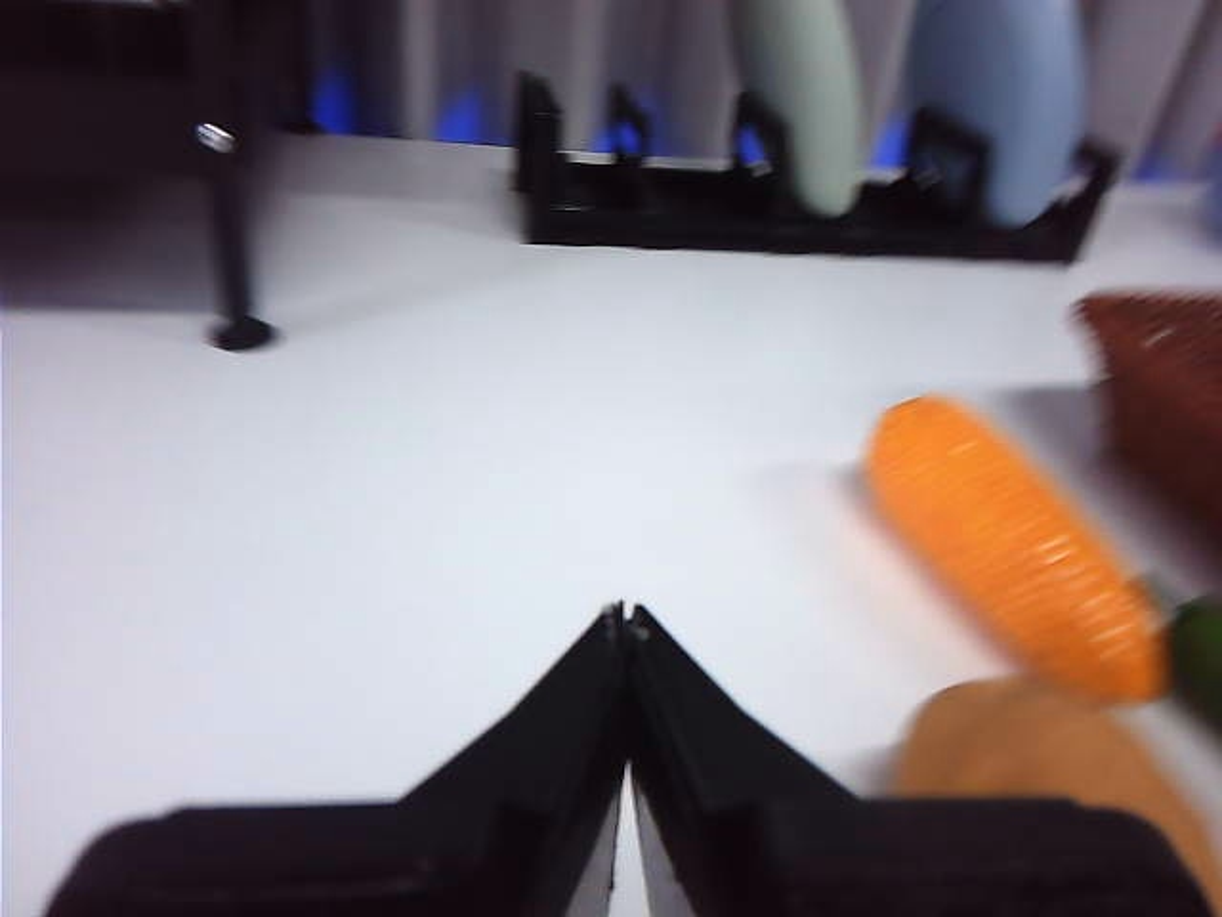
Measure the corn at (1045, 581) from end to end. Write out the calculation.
True span ≈ 13.0 cm
Endpoints: (881, 417), (1157, 694)
Span in the image = √((1157 − 881)² + (694 − 417)²) = 391 px
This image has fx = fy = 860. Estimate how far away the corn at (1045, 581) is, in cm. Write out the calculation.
Distance = focal length × true span ÷ span in the image = 860 × 13.0 ÷ 391 = 28.6 cm
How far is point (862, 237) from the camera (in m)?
0.587
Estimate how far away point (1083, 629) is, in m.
0.264
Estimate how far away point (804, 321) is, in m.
0.503
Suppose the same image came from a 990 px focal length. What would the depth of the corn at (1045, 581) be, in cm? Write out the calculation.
Distance = focal length × true span ÷ span in the image = 990 × 13.0 ÷ 391 = 32.9 cm
